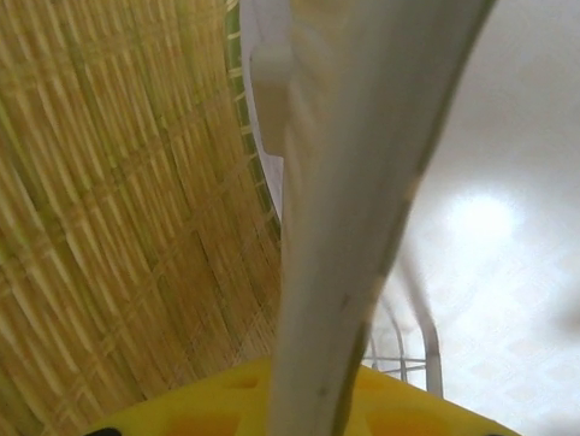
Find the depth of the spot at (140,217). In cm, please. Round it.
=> ~16 cm
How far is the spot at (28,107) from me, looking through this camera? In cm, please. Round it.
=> ~11 cm
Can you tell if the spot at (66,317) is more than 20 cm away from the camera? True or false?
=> False
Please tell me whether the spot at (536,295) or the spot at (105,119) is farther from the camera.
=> The spot at (536,295)
